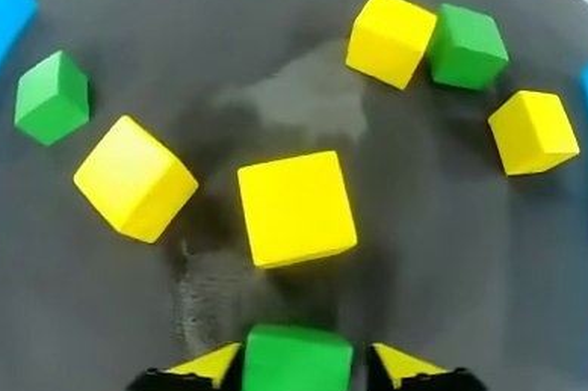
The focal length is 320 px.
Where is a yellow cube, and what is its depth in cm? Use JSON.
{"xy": [297, 206], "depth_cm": 8.7}
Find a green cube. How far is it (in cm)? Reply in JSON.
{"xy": [297, 382], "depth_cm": 8.6}
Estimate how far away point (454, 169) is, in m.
0.125
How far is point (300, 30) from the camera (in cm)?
13.1
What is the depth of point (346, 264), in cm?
11.5
